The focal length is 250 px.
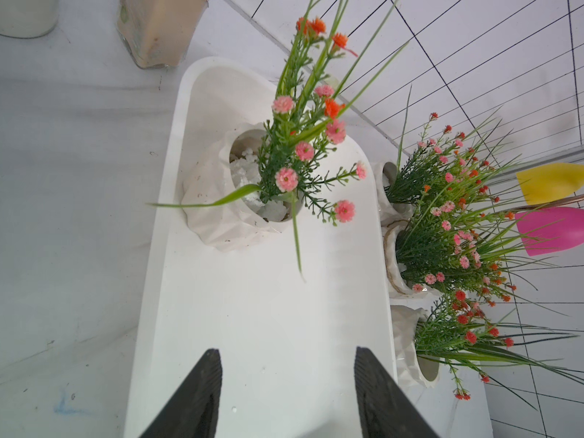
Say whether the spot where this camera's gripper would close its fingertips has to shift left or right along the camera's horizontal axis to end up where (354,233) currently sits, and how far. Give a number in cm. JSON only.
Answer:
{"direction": "right", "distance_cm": 8.4}

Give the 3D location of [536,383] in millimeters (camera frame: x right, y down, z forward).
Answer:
(602, 382, 629)

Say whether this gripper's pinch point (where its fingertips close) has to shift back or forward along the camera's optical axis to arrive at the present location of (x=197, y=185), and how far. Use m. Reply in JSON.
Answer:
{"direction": "forward", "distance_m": 0.086}

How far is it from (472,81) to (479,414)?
686 mm

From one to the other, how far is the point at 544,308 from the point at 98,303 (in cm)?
92.7

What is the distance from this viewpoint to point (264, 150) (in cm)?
14.2

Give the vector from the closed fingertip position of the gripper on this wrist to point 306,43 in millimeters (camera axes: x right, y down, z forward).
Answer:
(11, -133, 29)

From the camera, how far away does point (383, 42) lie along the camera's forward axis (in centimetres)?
39.8

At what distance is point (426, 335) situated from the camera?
287 mm

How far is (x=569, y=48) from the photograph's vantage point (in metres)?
0.412

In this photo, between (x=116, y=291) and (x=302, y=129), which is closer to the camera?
(x=302, y=129)

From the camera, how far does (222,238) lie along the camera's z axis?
0.639 feet

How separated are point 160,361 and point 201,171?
0.442ft

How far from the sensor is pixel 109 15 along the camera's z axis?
0.208 meters

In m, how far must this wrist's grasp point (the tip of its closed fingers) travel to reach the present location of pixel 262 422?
0.180

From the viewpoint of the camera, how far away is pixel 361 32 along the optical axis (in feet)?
1.256

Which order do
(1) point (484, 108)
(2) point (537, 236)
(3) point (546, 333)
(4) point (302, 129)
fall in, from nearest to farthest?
1. (4) point (302, 129)
2. (2) point (537, 236)
3. (1) point (484, 108)
4. (3) point (546, 333)

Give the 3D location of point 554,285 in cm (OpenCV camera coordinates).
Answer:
(66.1, 15.9, 64.7)

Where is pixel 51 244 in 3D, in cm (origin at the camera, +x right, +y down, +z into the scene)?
(-15.7, 1.6, 15.4)

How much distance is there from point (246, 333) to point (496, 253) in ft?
0.968

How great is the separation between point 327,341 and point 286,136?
254 mm

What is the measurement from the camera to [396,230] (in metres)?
0.319

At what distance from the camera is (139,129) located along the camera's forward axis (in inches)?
8.08

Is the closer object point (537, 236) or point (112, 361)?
point (112, 361)

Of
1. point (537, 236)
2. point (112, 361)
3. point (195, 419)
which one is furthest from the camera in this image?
point (537, 236)

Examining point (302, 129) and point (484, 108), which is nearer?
point (302, 129)

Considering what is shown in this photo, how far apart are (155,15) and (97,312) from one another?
0.201m
